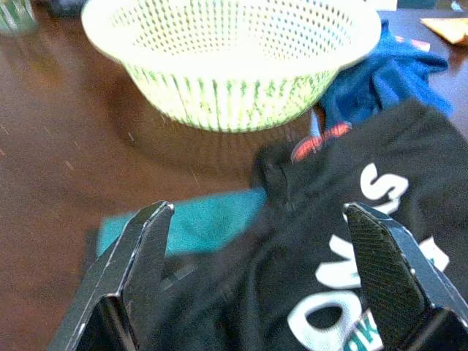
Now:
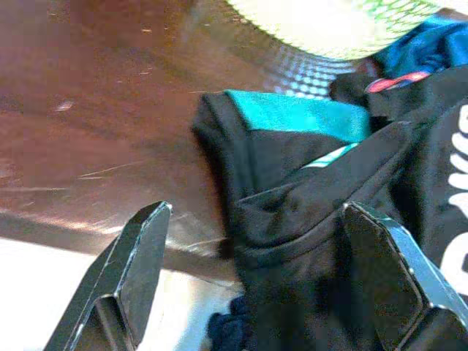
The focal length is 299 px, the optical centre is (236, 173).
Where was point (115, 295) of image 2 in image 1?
on the gripper
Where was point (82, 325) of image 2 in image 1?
on the gripper
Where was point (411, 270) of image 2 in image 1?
on the gripper
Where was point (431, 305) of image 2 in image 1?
on the gripper
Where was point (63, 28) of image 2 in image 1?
out of view
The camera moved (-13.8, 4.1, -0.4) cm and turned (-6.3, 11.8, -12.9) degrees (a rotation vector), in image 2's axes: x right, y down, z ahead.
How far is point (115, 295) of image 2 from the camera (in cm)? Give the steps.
Match in image 1: it moves with the camera, so can't triangulate
Estimated depth ≈ 6.4 cm
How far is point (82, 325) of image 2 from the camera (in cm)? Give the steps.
Match in image 1: it moves with the camera, so can't triangulate
Estimated depth ≈ 5.8 cm
